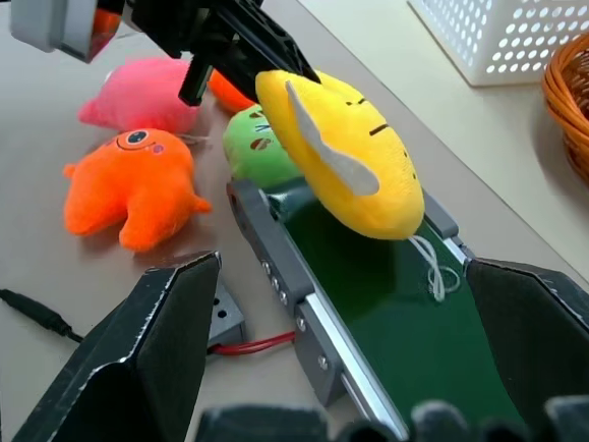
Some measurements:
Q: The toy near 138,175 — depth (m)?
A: 0.279 metres
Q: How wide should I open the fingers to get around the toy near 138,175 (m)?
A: 0.096 metres
